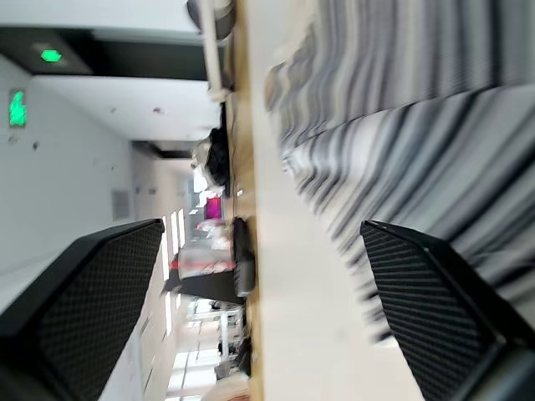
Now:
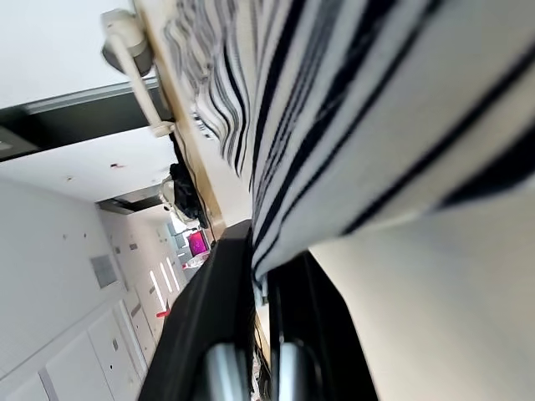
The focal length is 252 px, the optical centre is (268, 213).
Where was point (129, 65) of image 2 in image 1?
[209, 26]
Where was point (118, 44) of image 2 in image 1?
[206, 4]
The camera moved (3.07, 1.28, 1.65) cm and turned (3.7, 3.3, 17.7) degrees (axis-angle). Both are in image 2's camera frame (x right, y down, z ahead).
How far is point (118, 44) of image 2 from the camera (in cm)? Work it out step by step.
Same point in image 1: (206, 4)
Lens distortion: small
Without the rotation = (206, 4) rotated by (-3.7, -3.3, -17.7) degrees = (137, 55)
Parallax in x = 137 - 118 = 19 px
Pixels from centre = 137 - 268 = -131 px
Depth = (focal length * move right - pixels from centre * move ahead) / parallax = (252 * 3.07 - (-131) * 1.65) / 19 = (773.64 - (-216.15)) / 19 = 989.79 / 19 = 52.1 cm
